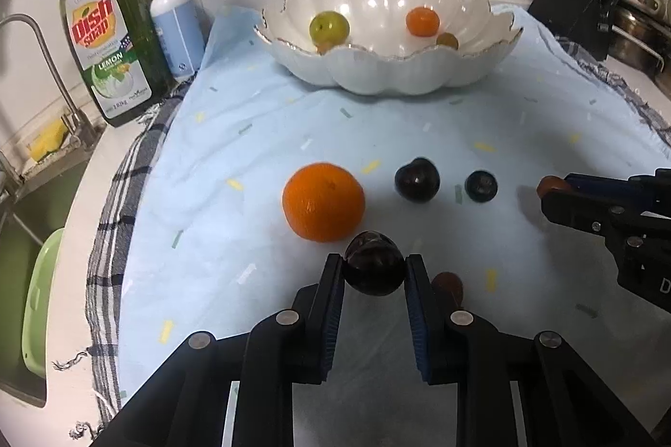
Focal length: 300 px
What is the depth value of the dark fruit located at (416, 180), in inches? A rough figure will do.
7 inches
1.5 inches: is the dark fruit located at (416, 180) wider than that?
No
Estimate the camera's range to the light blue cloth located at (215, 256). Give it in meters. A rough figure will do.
0.16 meters
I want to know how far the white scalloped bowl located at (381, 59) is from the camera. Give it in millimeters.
193 millimeters
